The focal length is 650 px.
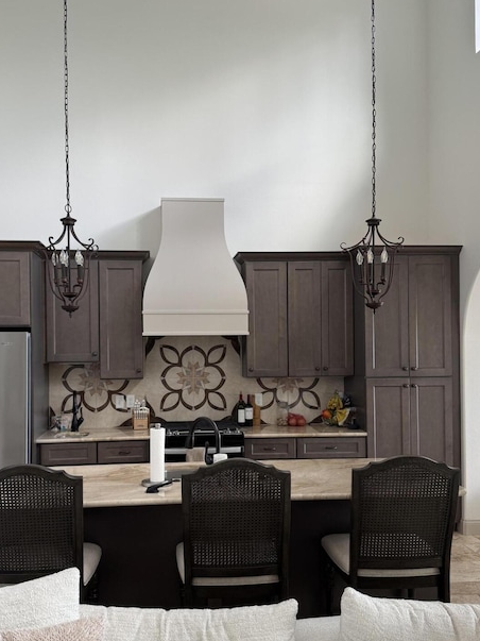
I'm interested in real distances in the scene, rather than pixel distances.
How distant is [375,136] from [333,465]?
3.61 metres

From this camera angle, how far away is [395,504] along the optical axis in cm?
285

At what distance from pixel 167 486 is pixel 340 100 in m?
4.34

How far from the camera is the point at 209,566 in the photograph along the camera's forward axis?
9.04 ft

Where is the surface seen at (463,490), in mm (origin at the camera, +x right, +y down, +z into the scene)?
(1031, 787, 3023)

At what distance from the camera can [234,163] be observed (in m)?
5.98

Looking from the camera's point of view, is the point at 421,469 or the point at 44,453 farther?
the point at 44,453

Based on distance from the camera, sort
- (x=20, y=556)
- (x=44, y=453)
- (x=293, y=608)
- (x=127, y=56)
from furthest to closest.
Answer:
1. (x=127, y=56)
2. (x=44, y=453)
3. (x=20, y=556)
4. (x=293, y=608)

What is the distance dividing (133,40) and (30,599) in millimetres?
5256

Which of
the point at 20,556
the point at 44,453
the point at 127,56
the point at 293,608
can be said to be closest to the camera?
the point at 293,608

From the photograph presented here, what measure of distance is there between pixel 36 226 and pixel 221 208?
1.63 meters

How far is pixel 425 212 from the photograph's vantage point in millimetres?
6176

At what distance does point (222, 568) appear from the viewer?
9.05 feet

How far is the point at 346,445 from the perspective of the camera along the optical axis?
5.39 meters

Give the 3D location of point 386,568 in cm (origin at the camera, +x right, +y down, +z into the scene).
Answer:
(65, 111, 290)

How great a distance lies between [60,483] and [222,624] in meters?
1.00

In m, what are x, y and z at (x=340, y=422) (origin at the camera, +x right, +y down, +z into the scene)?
(0.87, 0.89, 5.64)

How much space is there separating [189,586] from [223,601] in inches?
16.8

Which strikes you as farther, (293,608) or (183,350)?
(183,350)

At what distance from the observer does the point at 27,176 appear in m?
5.69

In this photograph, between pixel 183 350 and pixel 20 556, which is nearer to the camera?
pixel 20 556

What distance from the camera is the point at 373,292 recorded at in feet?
12.1

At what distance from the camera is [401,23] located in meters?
6.20
